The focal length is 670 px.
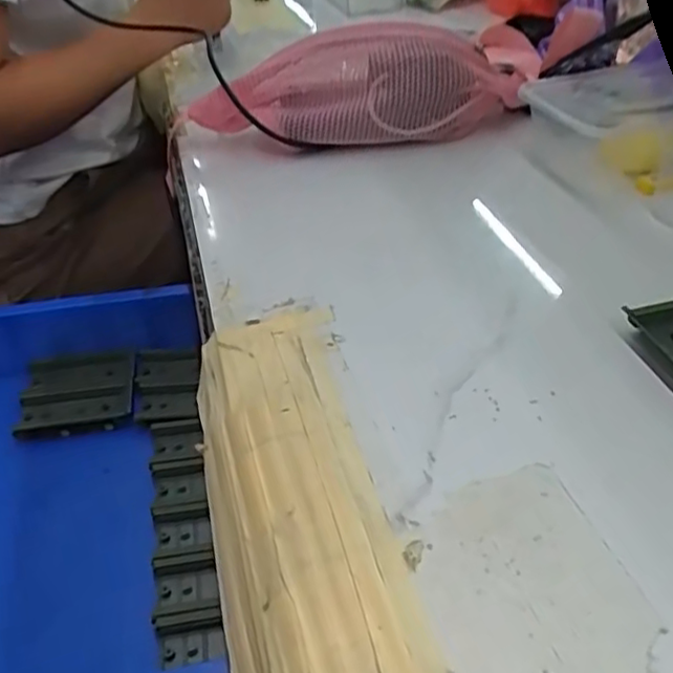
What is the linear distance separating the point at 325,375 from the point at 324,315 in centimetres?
5.4

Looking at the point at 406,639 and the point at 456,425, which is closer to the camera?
the point at 406,639

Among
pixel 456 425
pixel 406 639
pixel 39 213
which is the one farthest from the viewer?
pixel 39 213

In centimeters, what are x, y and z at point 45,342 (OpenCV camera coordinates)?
(-26.9, 0.5, 61.7)

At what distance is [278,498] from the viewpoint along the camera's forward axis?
309 mm

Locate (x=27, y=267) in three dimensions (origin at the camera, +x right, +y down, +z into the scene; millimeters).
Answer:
(-371, -83, 803)

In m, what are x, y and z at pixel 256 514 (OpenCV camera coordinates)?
(-0.037, 0.081, 0.306)

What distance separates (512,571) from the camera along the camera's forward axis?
28.4 cm

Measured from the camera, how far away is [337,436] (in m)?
0.34

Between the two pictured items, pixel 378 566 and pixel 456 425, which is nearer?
pixel 378 566

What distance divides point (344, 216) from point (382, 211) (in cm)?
3.7

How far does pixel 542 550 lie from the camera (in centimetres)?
29.1

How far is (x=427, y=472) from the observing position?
0.33m

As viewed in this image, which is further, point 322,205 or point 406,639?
point 322,205

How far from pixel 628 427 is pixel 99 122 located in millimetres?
649

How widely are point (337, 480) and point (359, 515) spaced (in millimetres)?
22

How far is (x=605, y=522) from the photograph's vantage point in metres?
0.30

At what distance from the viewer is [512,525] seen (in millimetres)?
300

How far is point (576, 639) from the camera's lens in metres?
0.26

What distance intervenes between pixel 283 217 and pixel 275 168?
5.4 centimetres

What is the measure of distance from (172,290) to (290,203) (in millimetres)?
138

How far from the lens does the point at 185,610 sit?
450 mm

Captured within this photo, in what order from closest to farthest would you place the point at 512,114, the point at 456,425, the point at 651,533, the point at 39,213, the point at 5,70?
the point at 651,533, the point at 456,425, the point at 5,70, the point at 512,114, the point at 39,213
